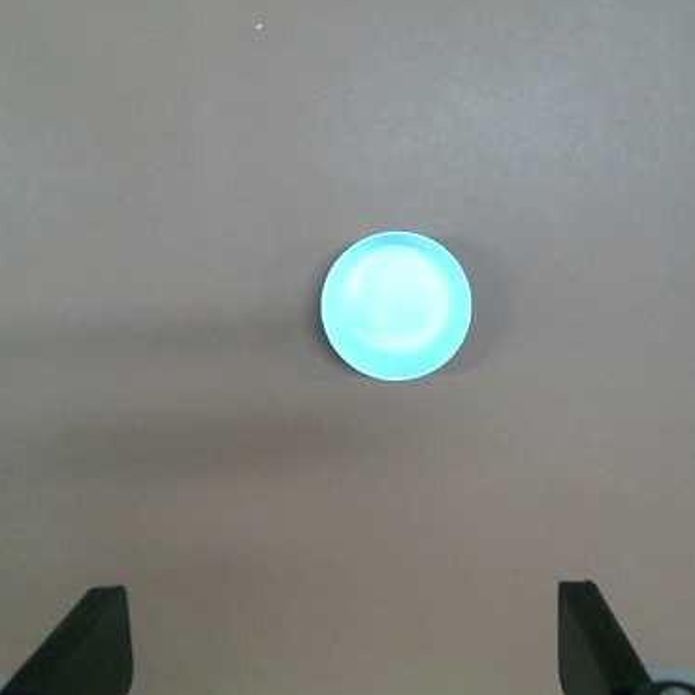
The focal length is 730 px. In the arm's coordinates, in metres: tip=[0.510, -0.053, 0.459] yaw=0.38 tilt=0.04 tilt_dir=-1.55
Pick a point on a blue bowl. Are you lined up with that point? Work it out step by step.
Blue bowl: pixel (398, 290)
Where the gripper would land: (382, 318)
Error right in the picture ≈ 0.013 m
Error up in the picture ≈ 0.023 m
Picture right, in the arm's axes = (cos(yaw), sin(yaw)) = (cos(0.38), sin(0.38)) = (0.929, 0.371)
Picture up, in the arm's axes = (-sin(yaw), cos(yaw)) = (-0.371, 0.929)
Move = error right × picture right + error up × picture up = 0.013 × (0.929, 0.371) + 0.023 × (-0.371, 0.929) = (0.004, 0.026) m
Target = tip + move = (0.510, -0.053) + (0.004, 0.026) = (0.514, -0.027) m
Length of the move = √(0.004² + 0.026²) = 0.026 m
Lined up (within 0.02 m)? 0.026 ≥ 0.02, so no
